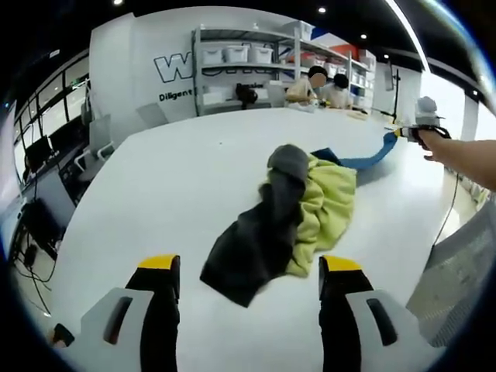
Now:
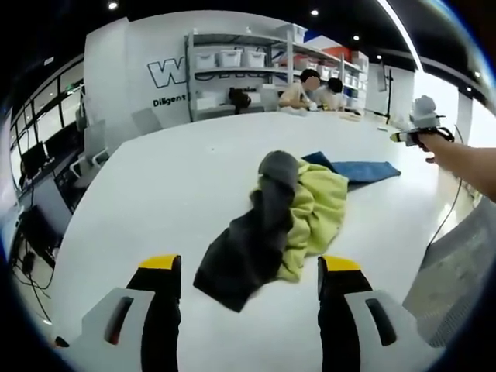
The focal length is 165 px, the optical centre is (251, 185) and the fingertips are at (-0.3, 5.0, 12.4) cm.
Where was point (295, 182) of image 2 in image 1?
[305, 176]
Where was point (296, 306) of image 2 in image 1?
[303, 301]
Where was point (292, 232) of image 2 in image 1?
[302, 226]
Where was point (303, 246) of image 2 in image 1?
[312, 240]
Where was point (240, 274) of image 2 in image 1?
[249, 268]
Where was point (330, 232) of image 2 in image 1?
[339, 228]
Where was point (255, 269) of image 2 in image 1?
[264, 263]
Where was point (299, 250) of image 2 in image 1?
[309, 245]
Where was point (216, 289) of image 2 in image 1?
[223, 283]
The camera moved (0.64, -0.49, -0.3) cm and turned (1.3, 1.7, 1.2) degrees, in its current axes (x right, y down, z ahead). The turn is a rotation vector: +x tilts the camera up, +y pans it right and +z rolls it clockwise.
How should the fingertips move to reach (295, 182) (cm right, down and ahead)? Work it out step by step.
Match in image 1: (305, 176)
Lens distortion: small
Corrected for the turn = (305, 176) rotated by (-1.3, -1.7, -1.2) degrees = (299, 179)
Disparity in x = 299 − 295 = 4 px, too small to triangulate
Depth by eye ≈ 22.1 cm
Right of the camera ≈ 6.1 cm
Down from the camera ≈ -0.3 cm
Offset = (right, down, depth) − fingertips = (6.1, -0.3, 22.1) − (-0.3, 5.0, 12.4) = (6.4, -5.3, 9.7) cm
Would closing now pinch that exact spot? no
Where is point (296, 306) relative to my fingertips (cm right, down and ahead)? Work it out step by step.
Match in image 1: (303, 301)
Lens distortion: too large to triangulate
Depth by eye ≈ 14.1 cm
Right of the camera ≈ 5.0 cm
Down from the camera ≈ 13.4 cm
Offset = (right, down, depth) − fingertips = (5.0, 13.4, 14.1) − (-0.3, 5.0, 12.4) = (5.3, 8.4, 1.7) cm
Would closing now pinch that exact spot? no
